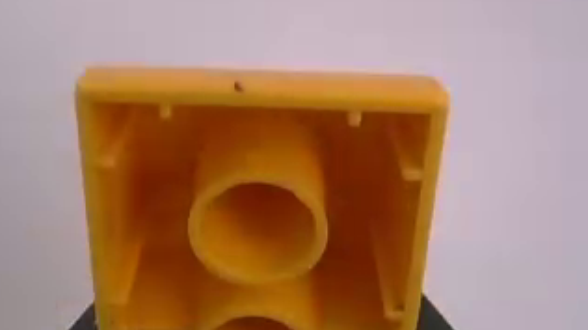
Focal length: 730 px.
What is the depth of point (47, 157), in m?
0.240
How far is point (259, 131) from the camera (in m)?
0.070
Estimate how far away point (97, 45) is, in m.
0.252
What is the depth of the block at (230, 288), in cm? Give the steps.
True span: about 3.2 cm
Edge pixels: (95, 288), (419, 288)
Span in pixels = 419 - 95 = 324 px
Depth = focal length * true span / span in pixels = 730 * 3.2 / 324 = 7.2 cm
